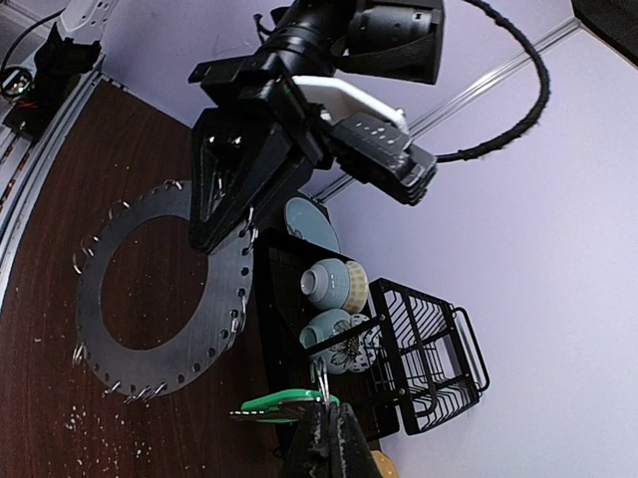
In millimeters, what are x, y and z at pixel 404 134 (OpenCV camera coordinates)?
(38, -48, 151)

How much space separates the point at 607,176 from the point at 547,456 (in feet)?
1.805

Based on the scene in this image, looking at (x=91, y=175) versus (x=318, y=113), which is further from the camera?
(x=91, y=175)

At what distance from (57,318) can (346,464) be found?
405 mm

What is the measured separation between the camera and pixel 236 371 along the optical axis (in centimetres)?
47.7

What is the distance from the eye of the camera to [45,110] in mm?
381

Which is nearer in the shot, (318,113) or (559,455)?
(318,113)

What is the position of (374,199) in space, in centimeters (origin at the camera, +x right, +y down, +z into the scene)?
(13.8, -9.9, 90.8)

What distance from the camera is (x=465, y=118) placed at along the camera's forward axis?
798 mm

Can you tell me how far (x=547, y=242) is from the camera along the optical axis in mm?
568

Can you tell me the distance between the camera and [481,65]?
2.414 feet

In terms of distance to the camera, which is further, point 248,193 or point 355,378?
point 355,378

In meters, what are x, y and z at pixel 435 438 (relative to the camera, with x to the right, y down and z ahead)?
(0.225, 0.407, 0.570)

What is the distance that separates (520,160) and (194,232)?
0.723 meters

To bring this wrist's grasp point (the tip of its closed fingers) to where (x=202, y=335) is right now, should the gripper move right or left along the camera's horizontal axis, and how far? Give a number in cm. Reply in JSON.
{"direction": "left", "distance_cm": 6.2}

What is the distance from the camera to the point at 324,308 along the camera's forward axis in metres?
0.648

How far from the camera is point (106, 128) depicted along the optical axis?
1.611 ft

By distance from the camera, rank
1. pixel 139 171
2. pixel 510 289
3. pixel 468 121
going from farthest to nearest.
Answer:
pixel 468 121 → pixel 510 289 → pixel 139 171

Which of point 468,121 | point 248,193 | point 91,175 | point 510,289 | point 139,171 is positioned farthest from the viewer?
point 468,121

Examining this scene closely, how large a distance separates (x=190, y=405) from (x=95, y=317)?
0.277 metres

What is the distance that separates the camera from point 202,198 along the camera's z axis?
0.185m

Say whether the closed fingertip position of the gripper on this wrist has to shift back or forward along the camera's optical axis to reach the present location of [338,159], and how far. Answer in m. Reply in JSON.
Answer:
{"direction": "forward", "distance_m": 0.088}

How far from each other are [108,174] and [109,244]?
0.341 meters

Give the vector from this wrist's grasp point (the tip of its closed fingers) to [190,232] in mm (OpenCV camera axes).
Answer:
(-77, -57, 90)

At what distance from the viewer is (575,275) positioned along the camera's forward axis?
0.510 meters

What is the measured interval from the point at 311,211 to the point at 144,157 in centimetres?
45.0

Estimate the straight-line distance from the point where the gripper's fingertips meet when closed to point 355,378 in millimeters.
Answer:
634
